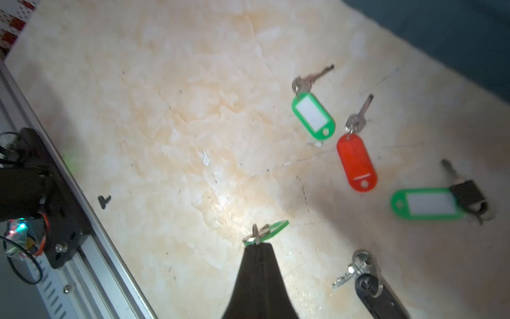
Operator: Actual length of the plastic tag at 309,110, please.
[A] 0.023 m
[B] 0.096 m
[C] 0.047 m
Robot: C
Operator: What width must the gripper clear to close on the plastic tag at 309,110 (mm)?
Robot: 23 mm
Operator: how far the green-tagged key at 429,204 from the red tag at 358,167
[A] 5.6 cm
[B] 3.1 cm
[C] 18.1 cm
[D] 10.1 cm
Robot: A
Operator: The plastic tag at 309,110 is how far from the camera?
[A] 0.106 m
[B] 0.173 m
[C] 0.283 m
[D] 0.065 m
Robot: B
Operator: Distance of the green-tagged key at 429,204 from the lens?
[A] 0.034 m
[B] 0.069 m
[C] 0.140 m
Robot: C
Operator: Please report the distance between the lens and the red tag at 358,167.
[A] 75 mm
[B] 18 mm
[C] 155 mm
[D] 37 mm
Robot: C
